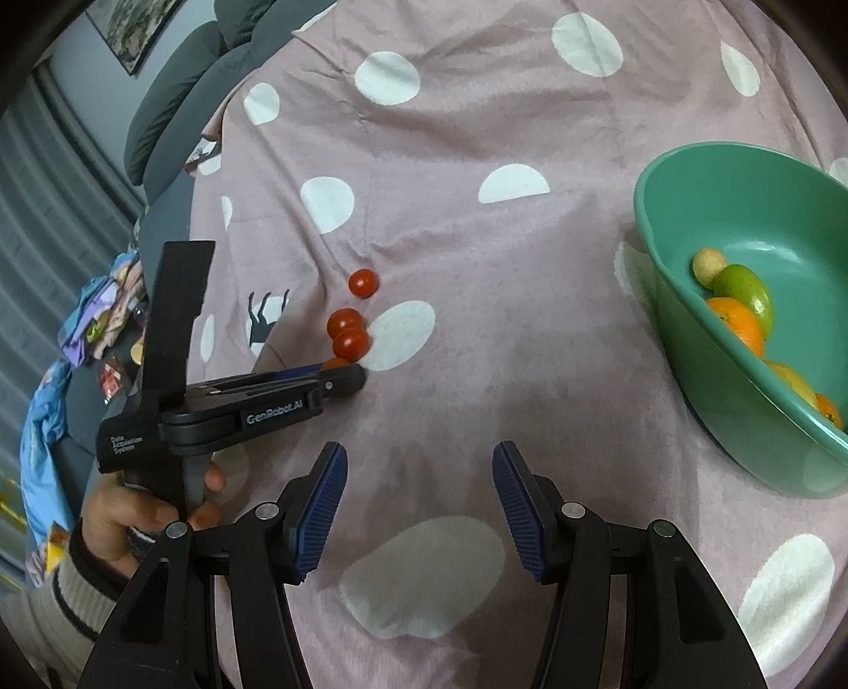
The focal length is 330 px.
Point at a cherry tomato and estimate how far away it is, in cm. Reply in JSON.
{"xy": [351, 343], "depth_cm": 25.0}
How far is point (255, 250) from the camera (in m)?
0.335
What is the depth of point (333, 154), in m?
0.306
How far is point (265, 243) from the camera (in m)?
0.334
